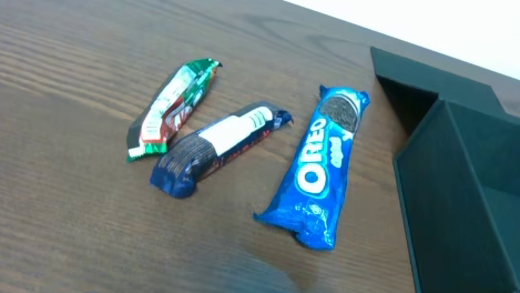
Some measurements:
1. Should the green packet @ (155, 127) go down or up in the frame in order to reach the blue Oreo packet @ (303, 211)?
down
2. Which way across the photo must the blue Oreo packet @ (303, 211) be dragged so that it reaches the green packet @ (155, 127)? Answer right or left.
left
3. Is a gripper opening of 7.7cm too small to fit around the green packet @ (155, 127)?
nope
